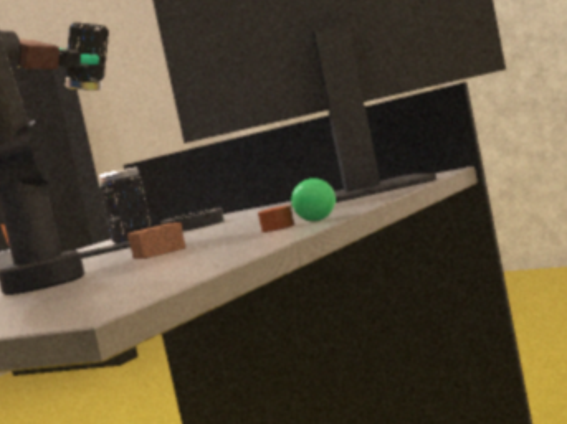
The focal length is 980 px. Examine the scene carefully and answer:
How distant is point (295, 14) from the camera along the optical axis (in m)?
1.683

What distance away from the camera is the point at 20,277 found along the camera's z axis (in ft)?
3.875

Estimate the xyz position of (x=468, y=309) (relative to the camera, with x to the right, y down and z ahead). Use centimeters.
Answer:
(32.9, 17.8, 184.7)

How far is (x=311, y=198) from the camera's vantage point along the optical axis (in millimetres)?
1302

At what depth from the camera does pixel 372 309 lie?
75.66 inches

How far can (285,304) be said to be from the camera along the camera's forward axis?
1996mm

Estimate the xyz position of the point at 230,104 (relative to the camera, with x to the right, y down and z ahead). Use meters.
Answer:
(-0.089, -0.180, 1.672)

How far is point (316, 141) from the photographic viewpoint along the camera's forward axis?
191.9 cm

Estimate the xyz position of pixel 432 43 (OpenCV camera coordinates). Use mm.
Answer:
(240, -277, 1718)

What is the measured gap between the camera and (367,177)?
168.3 cm

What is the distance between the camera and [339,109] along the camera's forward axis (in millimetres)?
1672

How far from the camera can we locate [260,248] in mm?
1125
